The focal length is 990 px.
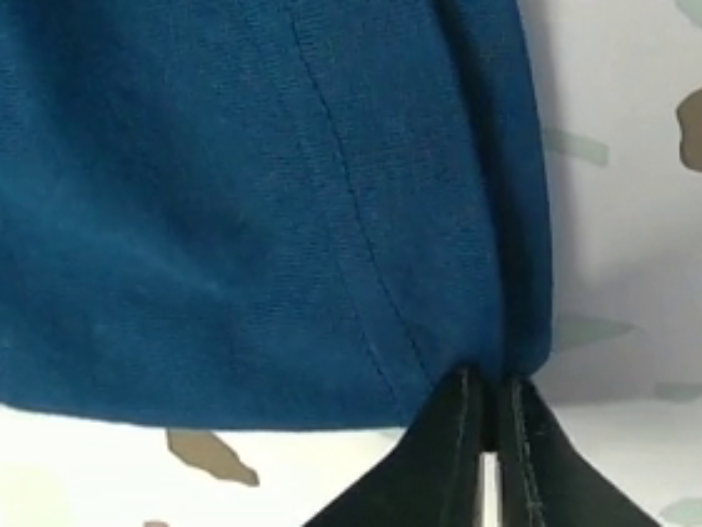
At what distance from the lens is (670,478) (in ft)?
0.496

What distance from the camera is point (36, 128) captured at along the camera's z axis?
140 mm

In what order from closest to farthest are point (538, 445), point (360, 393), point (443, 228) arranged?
1. point (538, 445)
2. point (443, 228)
3. point (360, 393)

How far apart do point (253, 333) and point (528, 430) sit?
55 mm

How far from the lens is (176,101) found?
0.449 ft

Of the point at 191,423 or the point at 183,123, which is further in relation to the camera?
the point at 191,423

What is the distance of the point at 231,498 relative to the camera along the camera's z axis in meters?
0.183

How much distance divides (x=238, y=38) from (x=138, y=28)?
0.014 meters

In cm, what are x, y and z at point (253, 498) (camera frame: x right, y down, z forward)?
(-1.7, 4.2, 18.1)

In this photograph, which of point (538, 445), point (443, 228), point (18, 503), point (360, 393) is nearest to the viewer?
point (538, 445)

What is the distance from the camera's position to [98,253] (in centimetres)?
15.4

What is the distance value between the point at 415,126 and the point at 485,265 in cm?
2.1

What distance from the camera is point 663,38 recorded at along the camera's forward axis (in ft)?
0.372

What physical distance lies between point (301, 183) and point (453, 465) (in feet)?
0.165

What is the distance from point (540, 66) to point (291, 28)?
0.031m

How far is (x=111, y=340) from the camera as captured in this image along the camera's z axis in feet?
0.538

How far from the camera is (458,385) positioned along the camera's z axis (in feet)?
0.440

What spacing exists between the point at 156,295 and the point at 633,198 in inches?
2.94

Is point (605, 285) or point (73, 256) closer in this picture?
point (605, 285)

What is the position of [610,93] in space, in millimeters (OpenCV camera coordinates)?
(32, -21, 119)

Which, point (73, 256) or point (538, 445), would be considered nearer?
point (538, 445)

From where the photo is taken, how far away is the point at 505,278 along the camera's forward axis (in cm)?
13.5

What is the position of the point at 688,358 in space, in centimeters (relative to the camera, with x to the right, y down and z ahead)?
(4.9, 1.4, 13.8)
